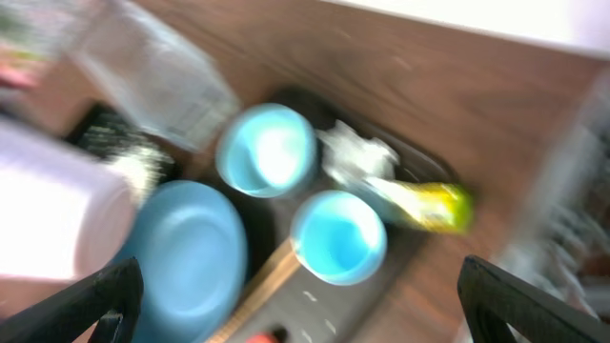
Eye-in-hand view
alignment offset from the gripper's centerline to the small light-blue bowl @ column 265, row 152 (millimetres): left 54; down 89
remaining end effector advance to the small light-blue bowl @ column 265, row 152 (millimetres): 337
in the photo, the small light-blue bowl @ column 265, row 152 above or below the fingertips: above
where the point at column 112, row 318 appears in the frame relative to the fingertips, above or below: below
